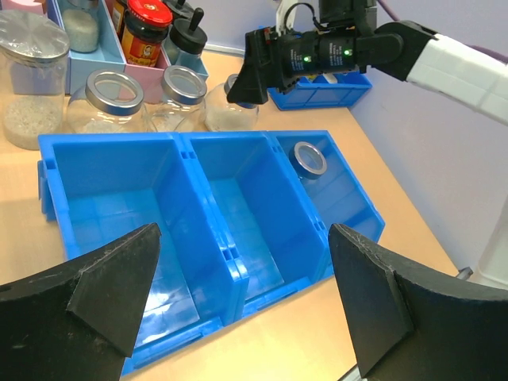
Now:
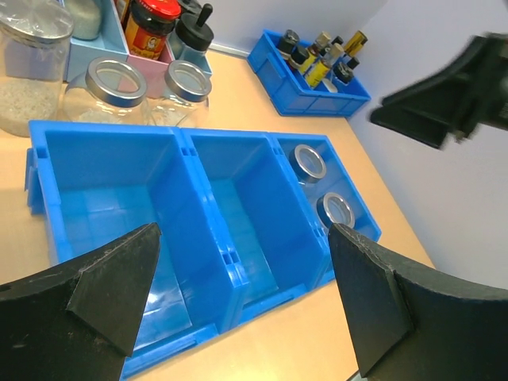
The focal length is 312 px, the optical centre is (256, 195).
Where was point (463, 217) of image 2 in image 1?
[470, 201]
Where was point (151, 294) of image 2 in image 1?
[158, 291]
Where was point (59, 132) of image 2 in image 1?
[65, 144]
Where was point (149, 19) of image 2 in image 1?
[142, 28]
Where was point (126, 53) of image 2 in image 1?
[123, 63]
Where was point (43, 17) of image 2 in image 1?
[41, 38]
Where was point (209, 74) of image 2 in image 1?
[205, 76]
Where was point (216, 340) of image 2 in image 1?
[223, 332]
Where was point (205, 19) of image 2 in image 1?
[197, 23]
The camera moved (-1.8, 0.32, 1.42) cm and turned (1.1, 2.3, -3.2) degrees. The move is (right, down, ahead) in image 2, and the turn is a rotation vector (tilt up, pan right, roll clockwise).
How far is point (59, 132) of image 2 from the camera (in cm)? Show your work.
In image 1: (65, 144)
Lens distortion: small
Without the rotation = (65, 144) rotated by (-1.1, -2.3, 3.2) degrees = (51, 138)
Parallax in x = 51 - 59 = -8 px, too small to triangulate
Depth by eye ≈ 28.9 cm
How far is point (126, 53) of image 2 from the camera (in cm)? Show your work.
In image 1: (123, 63)
Lens distortion: small
Without the rotation = (123, 63) rotated by (-1.1, -2.3, 3.2) degrees = (117, 60)
Parallax in x = 117 - 126 = -9 px, too small to triangulate
Depth by eye ≈ 44.4 cm
